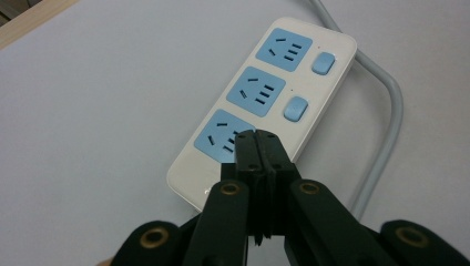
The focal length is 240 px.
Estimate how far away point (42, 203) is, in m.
0.21
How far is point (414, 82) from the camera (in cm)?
18.8
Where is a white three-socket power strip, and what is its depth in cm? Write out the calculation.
Position in the image: (266, 105)
Edges: (225, 89), (305, 145)
Size in pixels = √((305 - 225)² + (145 - 89)²) = 98 px
Real size ≈ 7.2 cm
Depth = focal length × real size / size in pixels = 240 × 7.2 / 98 = 17.6 cm
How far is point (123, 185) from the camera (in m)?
0.20
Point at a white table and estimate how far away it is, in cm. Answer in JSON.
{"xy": [89, 111], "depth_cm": 24.2}
